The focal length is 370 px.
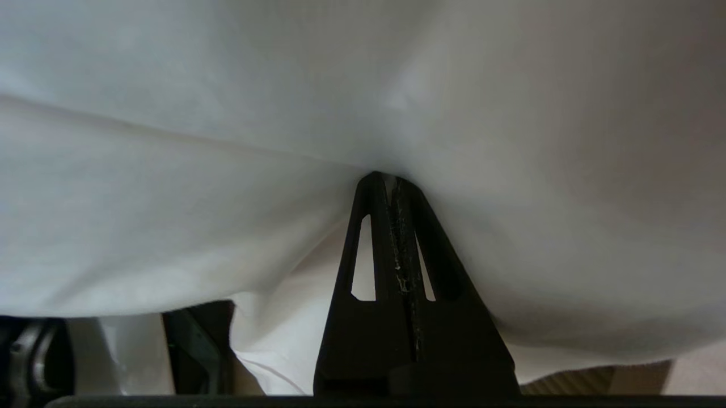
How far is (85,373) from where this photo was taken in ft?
1.238

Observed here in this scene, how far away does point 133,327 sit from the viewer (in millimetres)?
390

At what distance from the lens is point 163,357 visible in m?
0.407

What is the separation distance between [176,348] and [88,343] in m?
0.083

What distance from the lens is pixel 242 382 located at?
445 mm

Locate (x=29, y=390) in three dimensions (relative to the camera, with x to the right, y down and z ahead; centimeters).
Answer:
(-39.1, 21.9, 42.7)

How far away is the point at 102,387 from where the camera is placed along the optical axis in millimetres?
382

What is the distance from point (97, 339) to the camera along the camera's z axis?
1.227 ft

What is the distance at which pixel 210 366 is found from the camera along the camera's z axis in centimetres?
42.1

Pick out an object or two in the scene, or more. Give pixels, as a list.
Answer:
- duvet (226,170)

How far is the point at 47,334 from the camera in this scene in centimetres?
43.2

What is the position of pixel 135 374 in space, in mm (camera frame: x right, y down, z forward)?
(-246, 184, 390)
